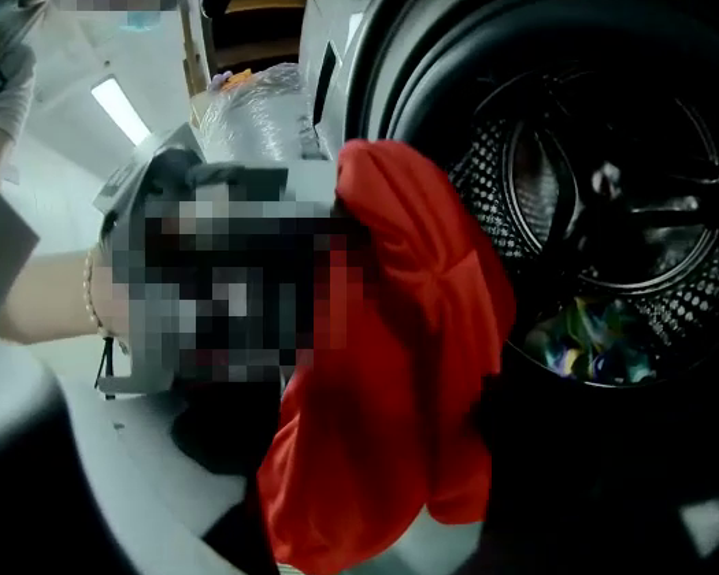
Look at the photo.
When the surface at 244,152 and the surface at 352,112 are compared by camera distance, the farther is the surface at 244,152.
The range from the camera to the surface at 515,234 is 46.0 cm.
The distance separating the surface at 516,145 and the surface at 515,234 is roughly 23.5 cm.
